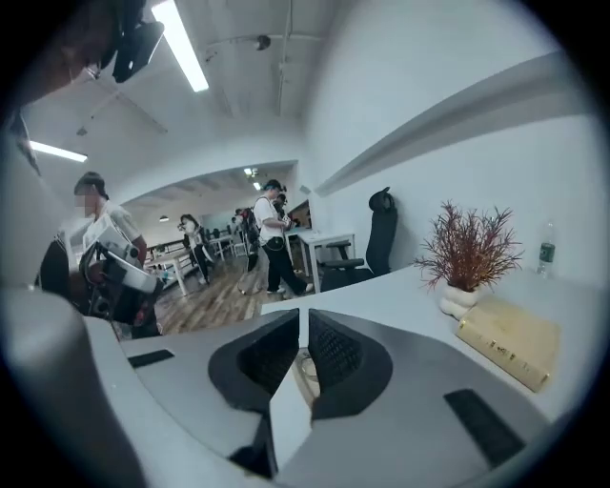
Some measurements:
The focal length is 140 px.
distance from camera to point 210,139 (metres): 2.09
distance from camera to point 368,152 (metres): 0.99
distance from camera to point 431,305 (metres): 0.31
distance from camera to point 347,157 (metres): 1.23
distance from camera to point 199,325 (metres): 1.38
distance from camera to point 396,250 (metres): 1.05
point 254,153 depth (from camera) (metres): 2.30
